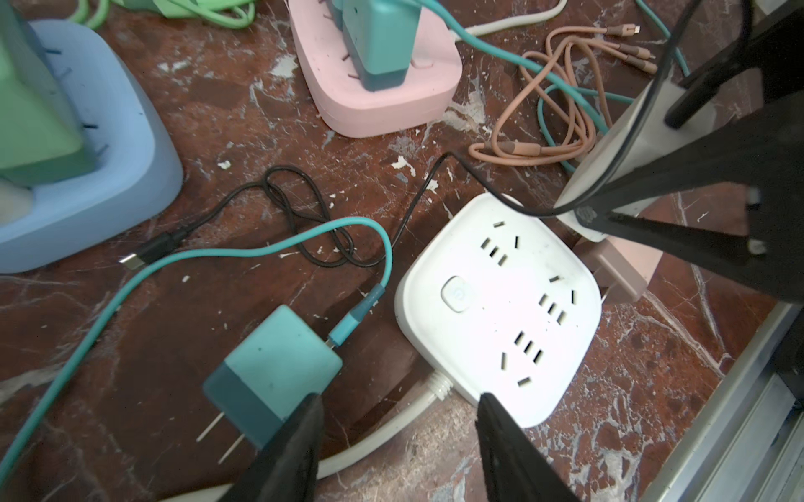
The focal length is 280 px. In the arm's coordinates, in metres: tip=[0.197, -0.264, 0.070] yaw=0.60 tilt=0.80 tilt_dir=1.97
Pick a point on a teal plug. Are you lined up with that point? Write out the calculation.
Teal plug: pixel (269, 374)
Where the gripper would land if lowered straight down: (374, 387)
Error right in the image ≈ -0.049 m
Error up in the image ≈ 0.010 m
Image right, in the arm's axes = (cos(yaw), sin(yaw)) = (cos(0.60), sin(0.60)) = (0.825, 0.565)
Image up, in the arm's axes = (-sin(yaw), cos(yaw)) = (-0.565, 0.825)
Move = error right * image right + error up * image up = -0.049 * (0.825, 0.565) + 0.010 * (-0.565, 0.825) = (-0.046, -0.019) m
Goal = tip + move = (0.197, -0.264) + (-0.046, -0.019) = (0.151, -0.283) m
Length of the move = sqrt((-0.046)^2 + (-0.019)^2) = 0.050 m
Lined up (within 0.02 m)? 0.050 >= 0.02, so no
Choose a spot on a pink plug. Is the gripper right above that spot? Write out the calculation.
Pink plug: pixel (622, 269)
Where the gripper would land if lowered straight down: (374, 387)
Error right in the image ≈ 0.147 m
Error up in the image ≈ 0.061 m
Image right, in the arm's axes = (cos(yaw), sin(yaw)) = (cos(0.60), sin(0.60)) = (0.825, 0.565)
Image up, in the arm's axes = (-sin(yaw), cos(yaw)) = (-0.565, 0.825)
Move = error right * image right + error up * image up = 0.147 * (0.825, 0.565) + 0.061 * (-0.565, 0.825) = (0.087, 0.133) m
Goal = tip + move = (0.197, -0.264) + (0.087, 0.133) = (0.284, -0.131) m
Length of the move = sqrt(0.087^2 + 0.133^2) = 0.159 m
Lined up (within 0.02 m)? 0.159 >= 0.02, so no
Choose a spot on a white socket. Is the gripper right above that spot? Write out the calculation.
White socket: pixel (500, 304)
Where the gripper would land if lowered straight down: (374, 387)
Error right in the image ≈ 0.061 m
Error up in the image ≈ 0.039 m
Image right, in the arm's axes = (cos(yaw), sin(yaw)) = (cos(0.60), sin(0.60)) = (0.825, 0.565)
Image up, in the arm's axes = (-sin(yaw), cos(yaw)) = (-0.565, 0.825)
Move = error right * image right + error up * image up = 0.061 * (0.825, 0.565) + 0.039 * (-0.565, 0.825) = (0.028, 0.067) m
Goal = tip + move = (0.197, -0.264) + (0.028, 0.067) = (0.225, -0.197) m
Length of the move = sqrt(0.028^2 + 0.067^2) = 0.073 m
Lined up (within 0.02 m)? 0.073 >= 0.02, so no
